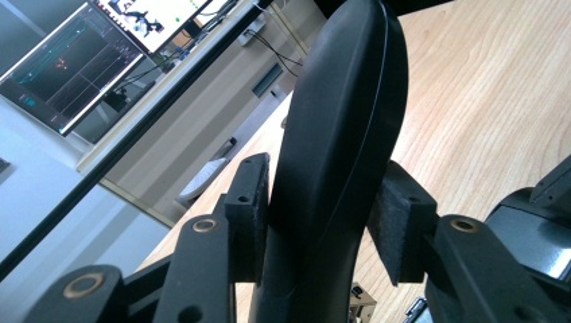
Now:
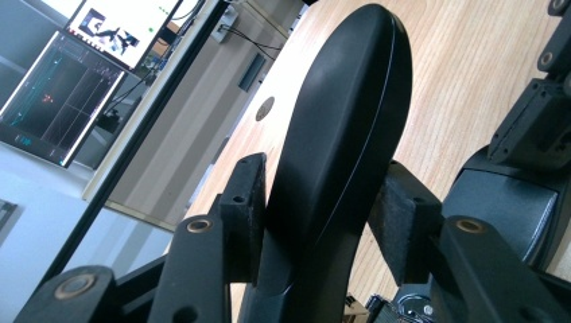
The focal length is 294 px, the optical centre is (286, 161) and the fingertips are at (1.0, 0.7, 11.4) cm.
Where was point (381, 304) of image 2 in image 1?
[421, 312]
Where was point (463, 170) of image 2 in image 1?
[500, 206]
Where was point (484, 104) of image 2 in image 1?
[519, 153]
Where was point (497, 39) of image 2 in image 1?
[536, 100]
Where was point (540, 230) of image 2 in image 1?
[568, 267]
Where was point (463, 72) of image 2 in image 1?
[502, 121]
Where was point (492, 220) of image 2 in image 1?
[522, 251]
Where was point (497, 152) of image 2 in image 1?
[541, 198]
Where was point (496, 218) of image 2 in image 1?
[526, 251]
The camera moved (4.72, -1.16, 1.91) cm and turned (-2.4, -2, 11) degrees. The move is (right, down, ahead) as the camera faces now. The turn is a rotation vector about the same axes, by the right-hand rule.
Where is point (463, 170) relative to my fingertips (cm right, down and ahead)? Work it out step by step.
In image 1: (500, 206)
Lens distortion: small
With the camera's turn undone = (500, 206) rotated by (2.4, 2, -11) degrees = (519, 151)
Shift in x = 519 − 463 = 56 px
Pixels from centre = 519 − 286 = 233 px
Depth = (focal length × move right − pixels from centre × move ahead) ÷ shift = (294 × 4.72 − 233 × 1.91) ÷ 56 = (1387.68 − 445.03) ÷ 56 = 942.65 ÷ 56 = 16.8 cm
Right of the camera = (x − centre x) × depth ÷ focal length = (463 − 286) × 16.8 ÷ 294 = 10.1 cm
Down from the camera = (y − centre y) × depth ÷ focal length = (170 − 161) × 16.8 ÷ 294 = 0.5 cm
From the fingertips = (right, down, depth) − fingertips = (10.1, 0.5, 16.8) − (1.0, 0.7, 11.4) = (9.1, -0.2, 5.4) cm
If I closed now, would that point be between the fingertips? no
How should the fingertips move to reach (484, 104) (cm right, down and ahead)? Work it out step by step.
In image 1: (519, 153)
Lens distortion: small
With the camera's turn undone = (519, 153) rotated by (2.4, 2, -11) degrees = (530, 93)
Shift in x = 530 − 484 = 46 px
Pixels from centre = 530 − 286 = 244 px
Depth = (focal length × move right − pixels from centre × move ahead) ÷ shift = (294 × 4.72 − 244 × 1.91) ÷ 46 = (1387.68 − 466.04) ÷ 46 = 921.64 ÷ 46 = 20.0 cm
Right of the camera ≈ 13.6 cm
Down from the camera ≈ -4.0 cm
From the fingertips = (right, down, depth) − fingertips = (13.6, -4.0, 20.0) − (1.0, 0.7, 11.4) = (12.6, -4.7, 8.6) cm
If I closed now, would that point be between the fingertips? no
